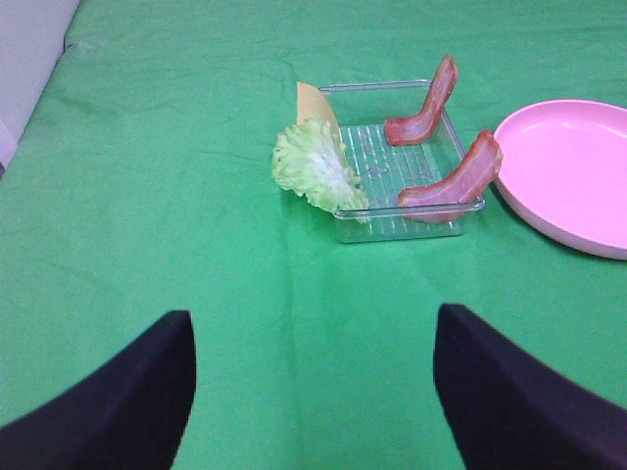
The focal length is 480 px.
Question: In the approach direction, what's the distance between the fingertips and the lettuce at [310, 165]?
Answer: Around 322 millimeters forward.

